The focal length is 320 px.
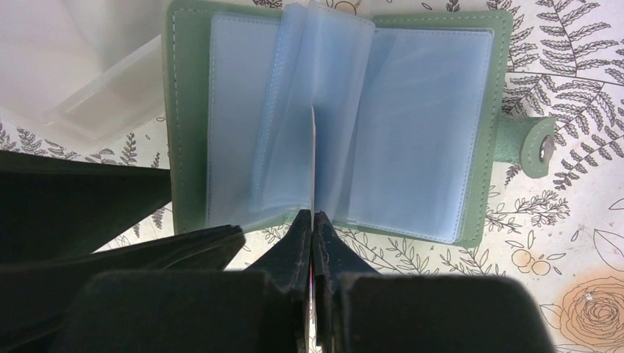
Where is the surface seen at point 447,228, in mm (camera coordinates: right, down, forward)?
(60, 22, 144)

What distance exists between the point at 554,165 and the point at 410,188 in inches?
2.70

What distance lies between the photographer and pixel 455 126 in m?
0.136

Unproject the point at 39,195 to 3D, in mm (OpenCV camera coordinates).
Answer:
(-92, 5, 105)

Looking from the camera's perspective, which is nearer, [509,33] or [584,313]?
[509,33]

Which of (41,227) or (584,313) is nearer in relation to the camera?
(41,227)

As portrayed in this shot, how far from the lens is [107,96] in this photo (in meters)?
0.140

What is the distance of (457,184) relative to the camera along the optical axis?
140 millimetres

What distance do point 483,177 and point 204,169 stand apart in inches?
4.66

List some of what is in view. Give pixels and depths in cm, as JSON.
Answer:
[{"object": "card holder", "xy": [184, 147], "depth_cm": 11.6}, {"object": "credit card", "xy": [313, 147], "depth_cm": 14.4}]

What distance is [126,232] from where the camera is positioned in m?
0.209

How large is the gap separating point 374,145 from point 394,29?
0.168ft

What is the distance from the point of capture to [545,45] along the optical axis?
13.7cm

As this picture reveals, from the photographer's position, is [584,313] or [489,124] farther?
[584,313]

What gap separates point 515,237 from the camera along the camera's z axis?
157 millimetres

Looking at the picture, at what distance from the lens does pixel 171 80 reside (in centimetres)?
10.4

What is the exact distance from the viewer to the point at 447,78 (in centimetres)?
13.5

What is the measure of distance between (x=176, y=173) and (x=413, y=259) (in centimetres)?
12.6
